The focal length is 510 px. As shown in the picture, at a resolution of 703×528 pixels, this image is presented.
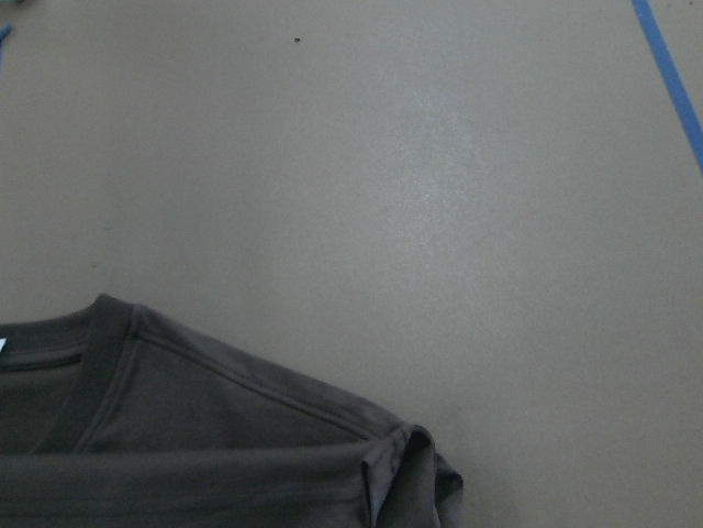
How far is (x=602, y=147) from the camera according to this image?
11.03 inches

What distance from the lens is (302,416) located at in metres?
0.228

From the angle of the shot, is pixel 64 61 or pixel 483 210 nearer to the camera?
pixel 483 210

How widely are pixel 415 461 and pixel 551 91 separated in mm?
219

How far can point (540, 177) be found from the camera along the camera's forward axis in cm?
27.4

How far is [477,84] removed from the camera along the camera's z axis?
0.298m

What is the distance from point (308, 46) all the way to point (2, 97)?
0.603ft

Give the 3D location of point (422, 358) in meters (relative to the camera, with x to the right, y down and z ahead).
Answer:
(0.033, 0.045, 0.238)

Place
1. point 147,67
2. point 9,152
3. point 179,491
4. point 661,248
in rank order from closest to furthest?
point 179,491
point 661,248
point 9,152
point 147,67

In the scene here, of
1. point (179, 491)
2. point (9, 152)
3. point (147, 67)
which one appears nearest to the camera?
point (179, 491)

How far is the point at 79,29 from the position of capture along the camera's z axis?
319 millimetres

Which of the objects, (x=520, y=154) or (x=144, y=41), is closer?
(x=520, y=154)

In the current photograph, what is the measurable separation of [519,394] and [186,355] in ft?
0.510

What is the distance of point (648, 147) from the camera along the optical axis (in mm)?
280

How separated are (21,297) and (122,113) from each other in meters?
0.116

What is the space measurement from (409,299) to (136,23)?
246 millimetres

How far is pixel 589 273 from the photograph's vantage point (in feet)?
0.829

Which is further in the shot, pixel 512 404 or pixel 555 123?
pixel 555 123

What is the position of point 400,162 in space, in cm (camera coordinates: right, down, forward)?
(2.6, -5.5, 27.9)

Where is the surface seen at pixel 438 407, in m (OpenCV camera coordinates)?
(0.039, 0.066, 0.230)

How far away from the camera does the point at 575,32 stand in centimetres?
31.2

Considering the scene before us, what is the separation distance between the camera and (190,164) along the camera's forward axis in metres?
0.280
